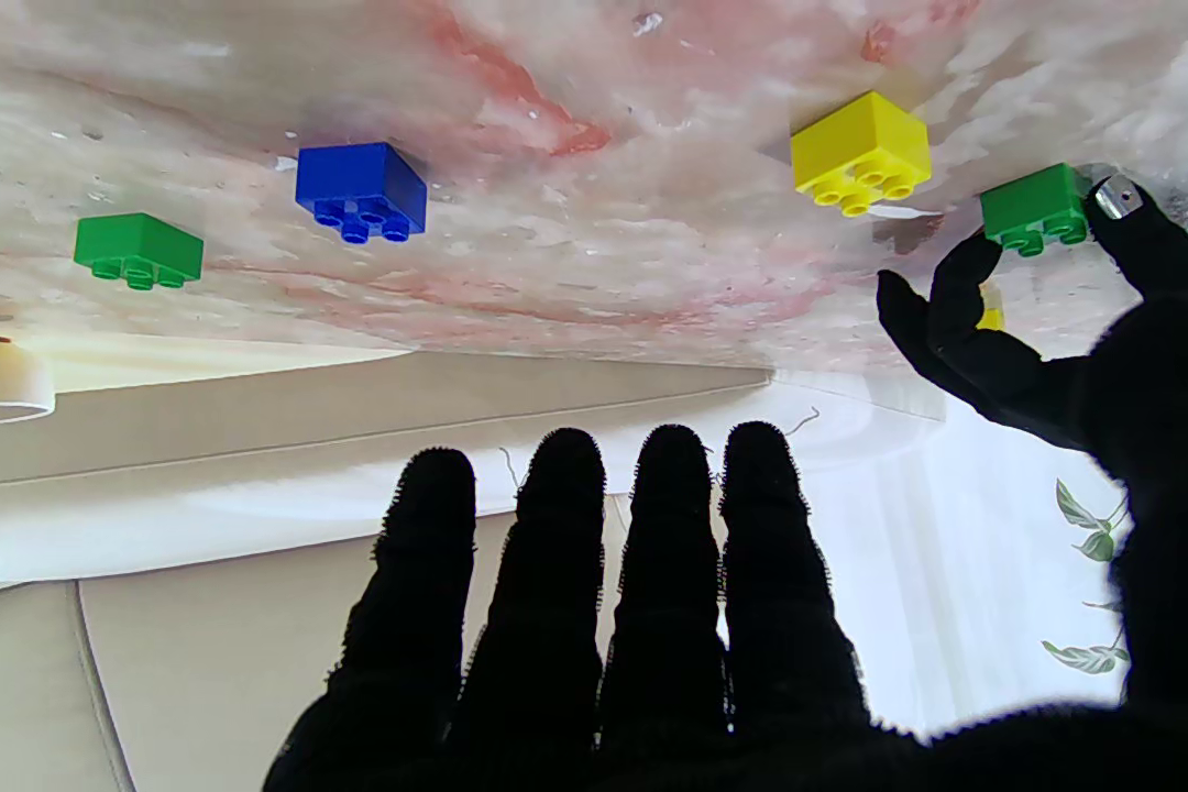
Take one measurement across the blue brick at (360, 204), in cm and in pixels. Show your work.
Real size ≈ 3.5 cm
Edge pixels: (359, 145), (362, 244)
Size in pixels = √((362 − 359)² + (244 − 145)²) = 99 px
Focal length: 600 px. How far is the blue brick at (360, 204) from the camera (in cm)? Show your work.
Depth = focal length × real size / size in pixels = 600 × 3.5 / 99 = 21.2 cm
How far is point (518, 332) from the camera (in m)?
0.461
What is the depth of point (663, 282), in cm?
35.2
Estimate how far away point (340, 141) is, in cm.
19.9
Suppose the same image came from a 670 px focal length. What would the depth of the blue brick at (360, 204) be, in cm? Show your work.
Depth = focal length × real size / size in pixels = 670 × 3.5 / 99 = 23.7 cm
